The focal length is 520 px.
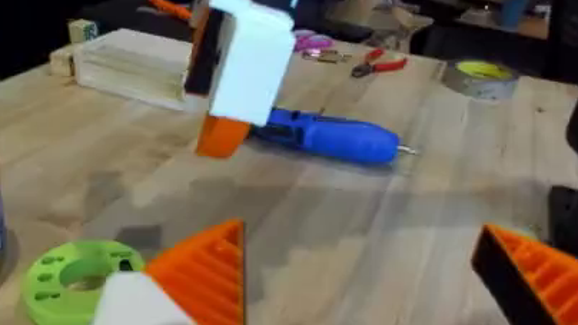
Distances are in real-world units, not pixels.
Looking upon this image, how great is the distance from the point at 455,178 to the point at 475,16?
5.182 feet

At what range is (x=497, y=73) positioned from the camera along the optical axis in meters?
0.85

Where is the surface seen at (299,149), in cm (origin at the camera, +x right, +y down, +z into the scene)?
(1.2, -1.4, 60.9)

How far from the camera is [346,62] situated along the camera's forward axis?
90.6cm

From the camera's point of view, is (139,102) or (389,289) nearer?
(389,289)

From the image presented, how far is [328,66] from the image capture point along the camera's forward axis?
0.88 metres

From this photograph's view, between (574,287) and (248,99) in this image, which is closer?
(574,287)

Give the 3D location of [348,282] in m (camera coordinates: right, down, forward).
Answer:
(0.047, 0.097, 0.419)

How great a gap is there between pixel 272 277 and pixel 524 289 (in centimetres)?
26.2

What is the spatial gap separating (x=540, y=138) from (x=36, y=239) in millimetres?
610

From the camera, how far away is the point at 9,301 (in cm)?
35.8

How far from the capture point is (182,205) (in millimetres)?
488

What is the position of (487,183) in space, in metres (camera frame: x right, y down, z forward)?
(0.212, 0.024, 0.584)

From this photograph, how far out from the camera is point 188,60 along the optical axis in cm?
68.9

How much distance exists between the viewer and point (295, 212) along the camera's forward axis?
0.50 meters

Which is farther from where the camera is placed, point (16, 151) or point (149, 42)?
point (149, 42)

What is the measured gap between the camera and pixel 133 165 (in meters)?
0.55

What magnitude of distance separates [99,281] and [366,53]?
69.0 centimetres

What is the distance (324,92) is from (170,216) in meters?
0.38

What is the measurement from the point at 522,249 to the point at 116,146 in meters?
0.48

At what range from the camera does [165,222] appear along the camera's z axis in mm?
462

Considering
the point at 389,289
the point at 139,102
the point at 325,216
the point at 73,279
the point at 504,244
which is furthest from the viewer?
the point at 139,102

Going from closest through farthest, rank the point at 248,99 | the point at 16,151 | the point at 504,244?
the point at 504,244, the point at 248,99, the point at 16,151
